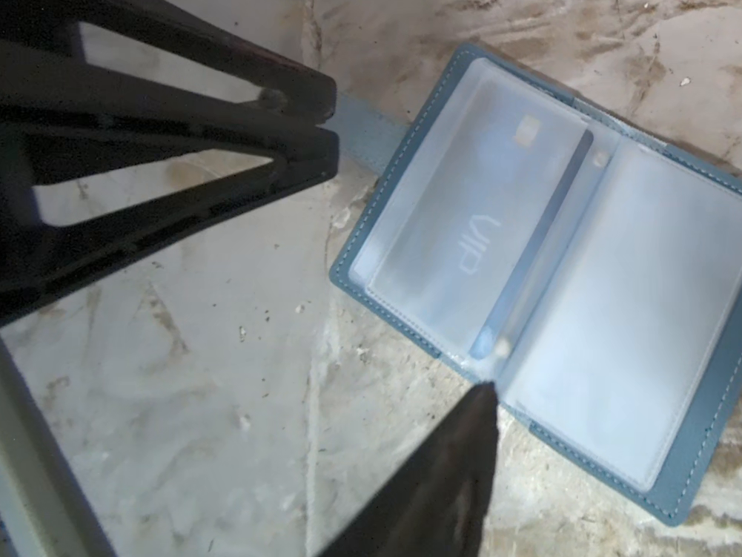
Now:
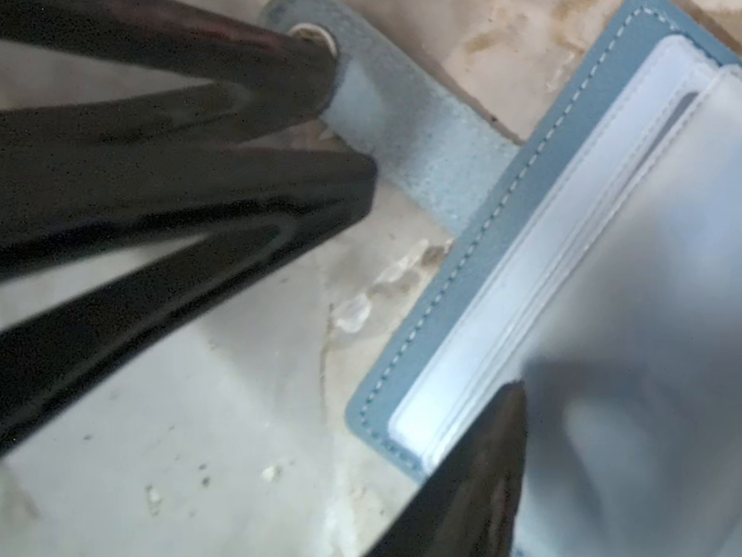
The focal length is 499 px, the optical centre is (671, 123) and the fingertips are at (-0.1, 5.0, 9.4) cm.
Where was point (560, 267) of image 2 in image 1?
[428, 171]
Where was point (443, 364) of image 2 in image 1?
[378, 228]
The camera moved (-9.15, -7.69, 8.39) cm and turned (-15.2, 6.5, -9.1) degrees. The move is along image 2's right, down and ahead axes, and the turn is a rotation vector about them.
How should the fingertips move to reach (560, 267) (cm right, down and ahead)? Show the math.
Same point in image 1: (428, 171)
Lens distortion: small
Without the rotation = (428, 171) rotated by (15.2, -6.5, 9.1) degrees = (353, -11)
Shift in y = -11 - 267 = -278 px
Pixels from centre = -11 - 123 = -134 px
Depth = (focal length · move down - pixels from centre · move ahead) / shift = (499 · (-7.69) - (-134) · 8.39) / (-278) = (-3837.31 - (-1124.26)) / (-278) = -2713.05 / (-278) = 9.8 cm
Right of the camera ≈ -2.2 cm
Down from the camera ≈ 2.6 cm
Offset = (right, down, depth) - fingertips = (-2.2, 2.6, 9.8) - (-0.1, 5.0, 9.4) = (-2.1, -2.4, 0.4) cm
Between the fingers? no
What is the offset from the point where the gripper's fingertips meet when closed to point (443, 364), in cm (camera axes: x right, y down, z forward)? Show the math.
Same point in image 1: (378, 228)
Lens distortion: small
Without the rotation = (378, 228) rotated by (15.2, -6.5, 9.1) degrees = (296, 42)
Shift in y = 42 - 364 = -322 px
Pixels from centre = 42 - 123 = -81 px
Depth = (focal length · move down - pixels from centre · move ahead) / shift = (499 · (-7.69) - (-81) · 8.39) / (-322) = (-3837.31 - (-679.59)) / (-322) = -3157.72 / (-322) = 9.8 cm
Right of the camera ≈ -4.5 cm
Down from the camera ≈ 4.4 cm
Offset = (right, down, depth) - fingertips = (-4.5, 4.4, 9.8) - (-0.1, 5.0, 9.4) = (-4.4, -0.6, 0.4) cm
Between the fingers? maybe
